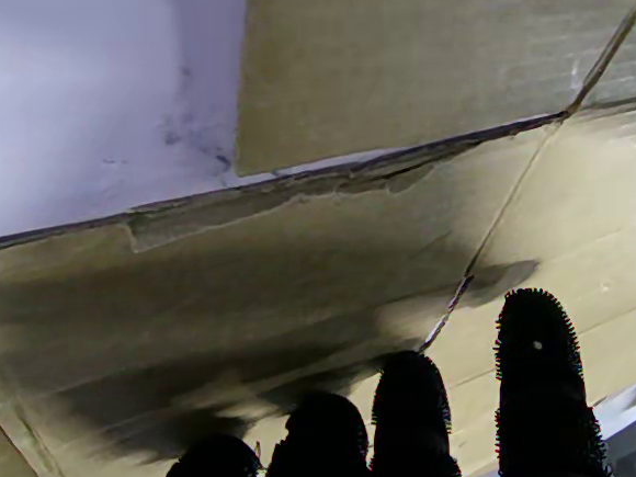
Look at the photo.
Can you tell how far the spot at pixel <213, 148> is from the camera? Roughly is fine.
75 mm
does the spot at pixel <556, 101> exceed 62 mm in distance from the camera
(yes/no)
yes
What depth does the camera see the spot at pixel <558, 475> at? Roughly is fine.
92 mm
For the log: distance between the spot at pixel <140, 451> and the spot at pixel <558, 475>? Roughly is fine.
76 mm
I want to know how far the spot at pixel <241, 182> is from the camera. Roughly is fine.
75 mm
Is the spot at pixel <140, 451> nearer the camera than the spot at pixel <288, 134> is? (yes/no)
no
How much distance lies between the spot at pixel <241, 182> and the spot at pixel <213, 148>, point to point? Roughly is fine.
5 mm
